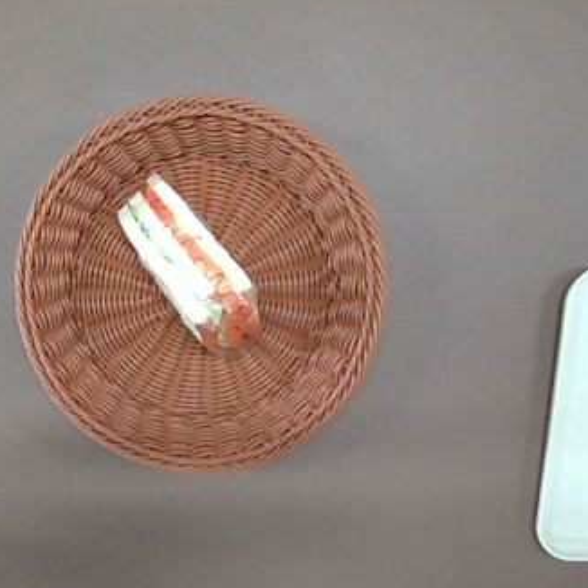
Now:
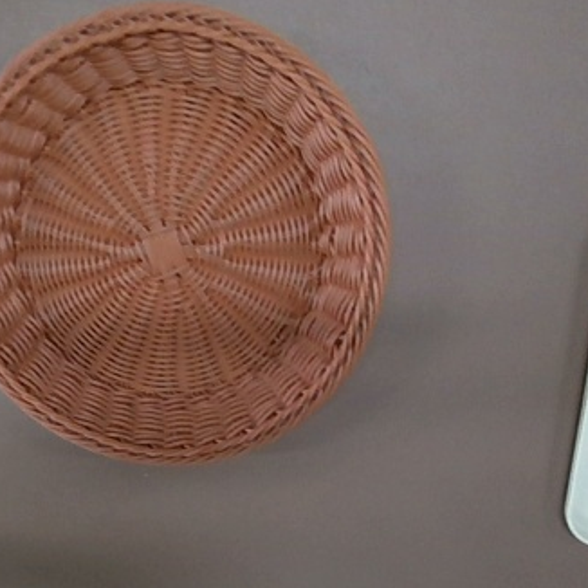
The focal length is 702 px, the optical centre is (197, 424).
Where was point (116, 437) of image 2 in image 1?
[151, 447]
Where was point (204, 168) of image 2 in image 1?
[233, 225]
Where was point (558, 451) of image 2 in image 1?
[528, 475]
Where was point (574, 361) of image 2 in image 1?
[540, 396]
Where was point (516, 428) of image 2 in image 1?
[493, 453]
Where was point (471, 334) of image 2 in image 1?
[453, 370]
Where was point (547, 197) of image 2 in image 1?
[513, 258]
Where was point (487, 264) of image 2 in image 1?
[466, 312]
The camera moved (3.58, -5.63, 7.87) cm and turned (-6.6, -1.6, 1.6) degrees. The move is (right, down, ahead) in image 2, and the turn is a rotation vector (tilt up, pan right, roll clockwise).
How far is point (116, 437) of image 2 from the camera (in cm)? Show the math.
In image 1: (151, 447)
Lens distortion: small
Corrected for the turn = (151, 447) rotated by (6.6, 1.6, -1.6) degrees = (170, 367)
Parallax in y = 367 - 437 = -70 px
Pixels from centre = 367 - 424 = -57 px
Depth = (focal length * move down - pixels from centre * move ahead) / parallax = (702 * (-5.63) - (-57) * 7.87) / (-70) = (-3952.26 - (-448.59)) / (-70) = -3503.67 / (-70) = 50.1 cm
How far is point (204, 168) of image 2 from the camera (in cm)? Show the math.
In image 1: (233, 225)
Lens distortion: small
Corrected for the turn = (233, 225) rotated by (6.6, 1.6, -1.6) degrees = (248, 133)
Parallax in x = 248 - 204 = 44 px
Pixels from centre = 248 - 197 = 51 px
Depth = (focal length * move right - pixels from centre * move ahead) / parallax = (702 * 3.58 - 51 * 7.87) / 44 = (2513.16 - 401.37) / 44 = 2111.79 / 44 = 48.0 cm
